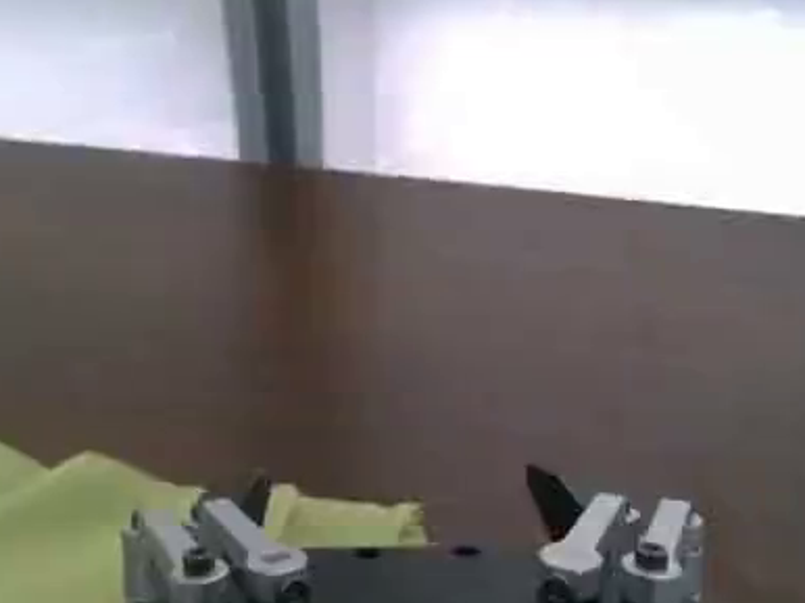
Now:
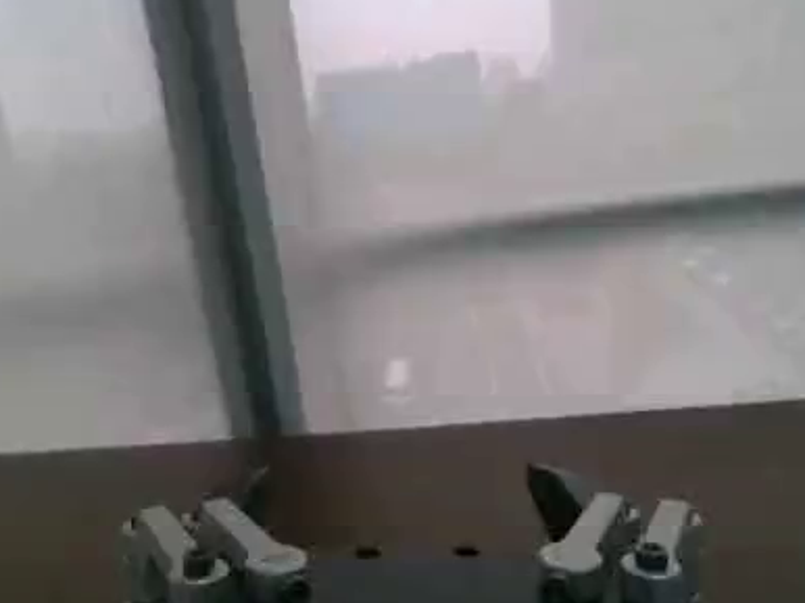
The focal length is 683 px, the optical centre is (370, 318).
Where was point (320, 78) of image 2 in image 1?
out of view
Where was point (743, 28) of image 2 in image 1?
out of view
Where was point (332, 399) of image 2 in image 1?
[356, 122]
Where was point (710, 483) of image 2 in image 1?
[776, 292]
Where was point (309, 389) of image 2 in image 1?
[331, 111]
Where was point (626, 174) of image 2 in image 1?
out of view
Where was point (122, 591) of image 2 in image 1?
[93, 305]
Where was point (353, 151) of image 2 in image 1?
out of view
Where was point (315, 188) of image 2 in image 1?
out of view
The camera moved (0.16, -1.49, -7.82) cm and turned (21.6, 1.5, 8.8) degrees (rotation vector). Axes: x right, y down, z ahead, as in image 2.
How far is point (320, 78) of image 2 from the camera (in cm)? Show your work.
Same point in image 1: out of view, so can't triangulate
Estimated depth ≈ 72.9 cm
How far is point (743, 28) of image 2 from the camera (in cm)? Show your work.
Same point in image 1: out of view, so can't triangulate
Estimated depth ≈ 66.0 cm
